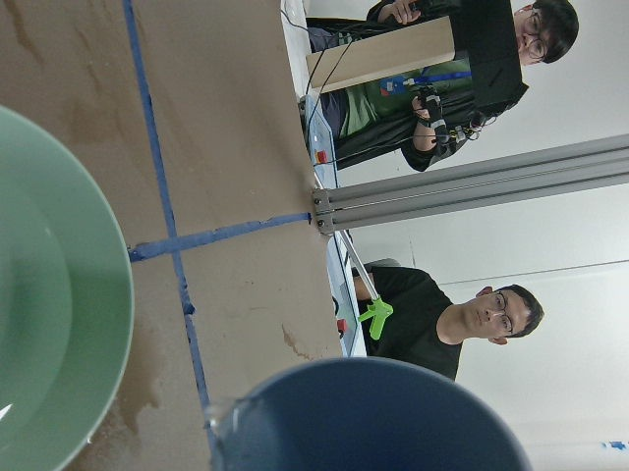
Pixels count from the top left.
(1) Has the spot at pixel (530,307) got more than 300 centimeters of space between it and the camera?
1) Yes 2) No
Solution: 2) No
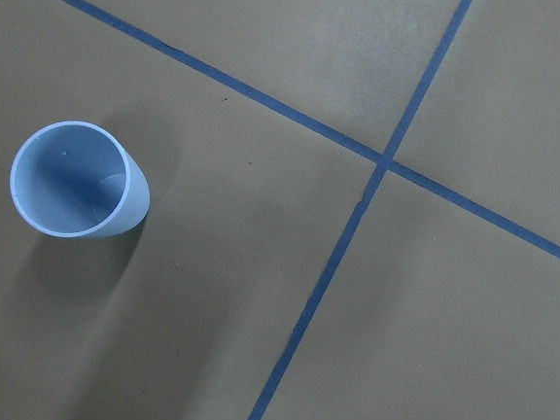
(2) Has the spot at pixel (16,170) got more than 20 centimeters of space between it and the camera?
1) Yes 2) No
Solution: 1) Yes
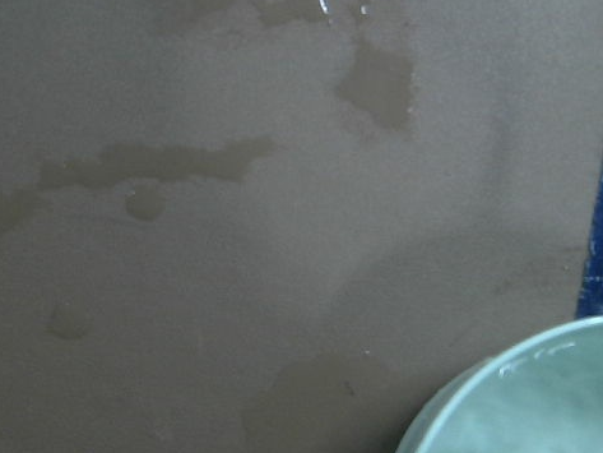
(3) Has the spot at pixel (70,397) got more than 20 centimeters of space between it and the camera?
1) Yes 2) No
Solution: 2) No
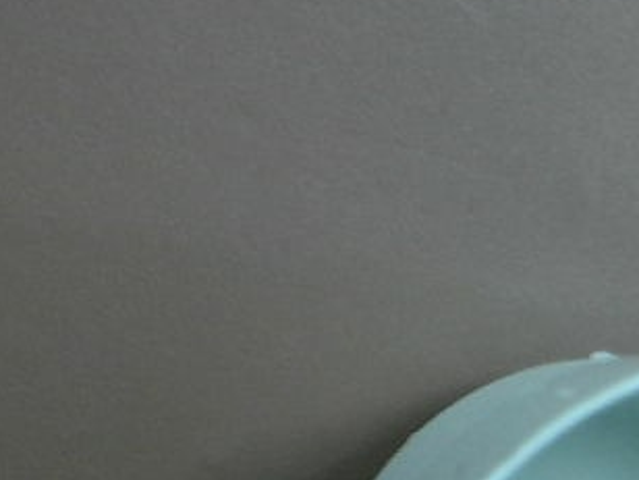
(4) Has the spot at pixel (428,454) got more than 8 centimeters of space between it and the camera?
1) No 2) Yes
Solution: 2) Yes
